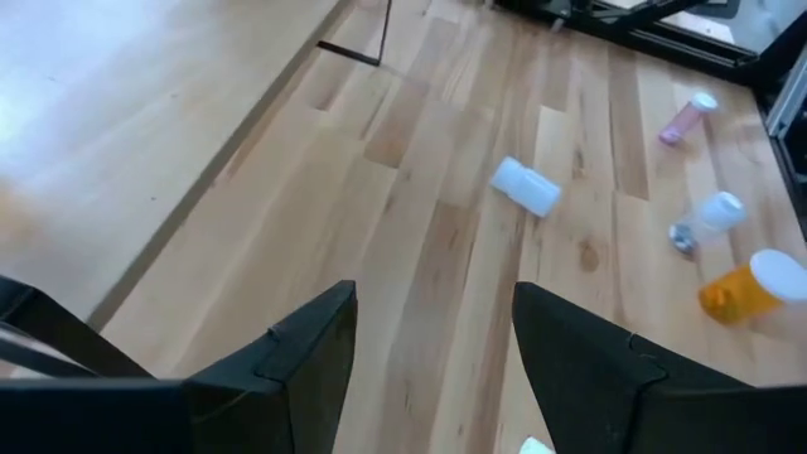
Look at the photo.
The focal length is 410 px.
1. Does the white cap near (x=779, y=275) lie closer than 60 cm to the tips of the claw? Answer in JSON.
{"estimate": true}
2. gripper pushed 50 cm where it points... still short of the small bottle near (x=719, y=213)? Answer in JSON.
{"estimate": false}
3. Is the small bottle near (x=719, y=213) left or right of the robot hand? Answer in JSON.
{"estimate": "right"}
